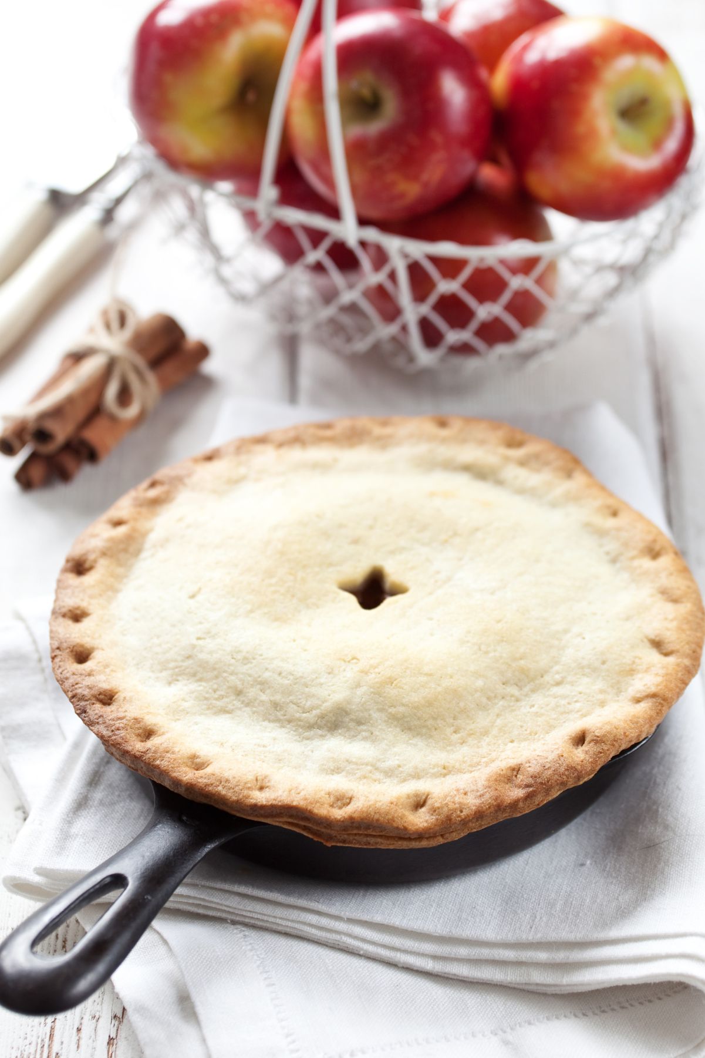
[request] How far apart are the cinnamon stick bundle at (84, 410) and the red apple at (393, 114) in real space, point to point? Roughly is fine. Reply in plain English.
[reply] In the real scene, the cinnamon stick bundle at (84, 410) and the red apple at (393, 114) are separated by 0.16 metres, point to point.
[request] Which is further off, the cinnamon stick bundle at (84, 410) or the steam vent hole in crust at (373, 588)? Reply in plain English.
[reply] Comparing how far the cinnamon stick bundle at (84, 410) and the steam vent hole in crust at (373, 588) are from the camera, the farther is the cinnamon stick bundle.
[request] Does the red apple at (393, 114) measure wider than 0.06 metres across? (Y/N)
[reply] Y
[request] Can the hand, opened 0.03 metres, get around the cinnamon stick at (92, 389)? (Y/N)
[reply] Y
[request] The length of the steam vent hole in crust at (373, 588) is what? Roughly is fine. Reply in plain English.
[reply] The longest visible dimension of the steam vent hole in crust at (373, 588) is 0.02 metres.
